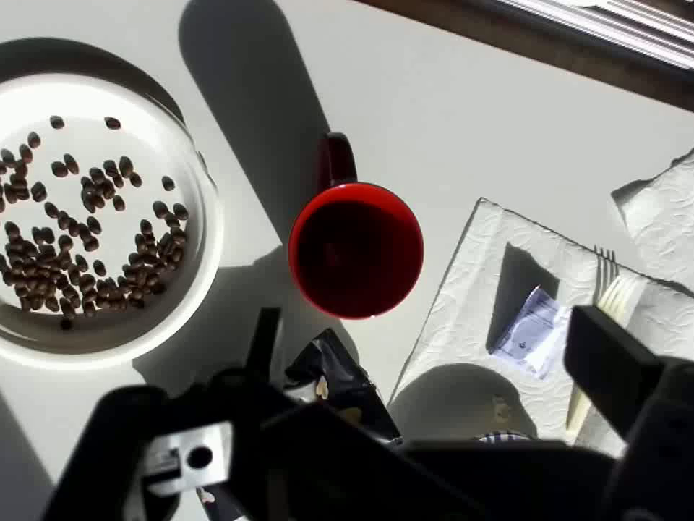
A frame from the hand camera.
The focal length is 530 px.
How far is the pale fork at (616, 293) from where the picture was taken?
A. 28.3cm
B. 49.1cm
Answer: B
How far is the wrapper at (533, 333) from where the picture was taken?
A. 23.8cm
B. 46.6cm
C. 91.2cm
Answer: B
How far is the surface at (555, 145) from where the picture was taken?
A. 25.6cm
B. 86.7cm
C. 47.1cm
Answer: C
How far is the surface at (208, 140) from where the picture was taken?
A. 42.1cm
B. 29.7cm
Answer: A
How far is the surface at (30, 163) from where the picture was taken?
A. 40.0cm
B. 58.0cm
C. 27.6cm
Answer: A
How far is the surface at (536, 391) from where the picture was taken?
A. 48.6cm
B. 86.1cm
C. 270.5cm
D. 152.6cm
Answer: A
